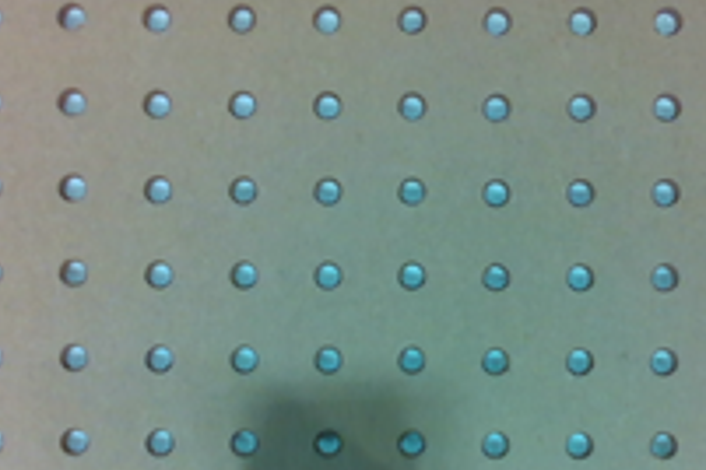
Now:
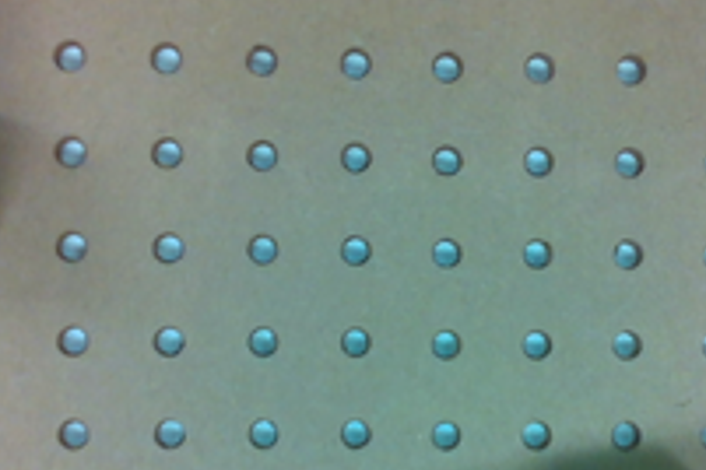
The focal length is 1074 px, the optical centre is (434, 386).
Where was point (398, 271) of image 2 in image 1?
out of view
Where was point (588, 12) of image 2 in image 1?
out of view
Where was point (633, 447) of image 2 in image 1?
out of view
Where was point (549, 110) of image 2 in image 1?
out of view
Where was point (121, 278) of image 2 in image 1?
out of view
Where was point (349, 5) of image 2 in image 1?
out of view
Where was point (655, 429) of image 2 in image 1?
out of view
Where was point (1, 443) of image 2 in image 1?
out of view
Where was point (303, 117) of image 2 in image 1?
out of view
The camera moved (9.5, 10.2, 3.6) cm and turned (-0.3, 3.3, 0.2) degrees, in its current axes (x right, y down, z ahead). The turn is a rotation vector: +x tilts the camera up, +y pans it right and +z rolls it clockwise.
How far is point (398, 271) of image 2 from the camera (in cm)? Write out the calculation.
Match in image 1: out of view, so can't triangulate
Depth ≈ 29.0 cm
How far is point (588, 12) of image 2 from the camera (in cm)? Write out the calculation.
Match in image 1: out of view, so can't triangulate
Depth ≈ 29.1 cm
